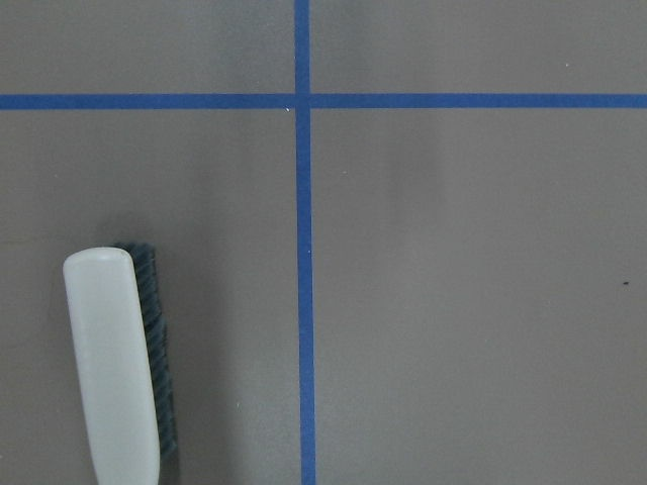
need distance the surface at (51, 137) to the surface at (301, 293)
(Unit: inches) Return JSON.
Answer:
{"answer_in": 8}
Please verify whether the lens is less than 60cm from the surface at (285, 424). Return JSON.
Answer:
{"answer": true}
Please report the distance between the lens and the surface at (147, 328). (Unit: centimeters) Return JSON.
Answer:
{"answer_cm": 30}
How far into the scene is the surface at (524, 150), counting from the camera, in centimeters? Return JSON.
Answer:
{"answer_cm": 33}
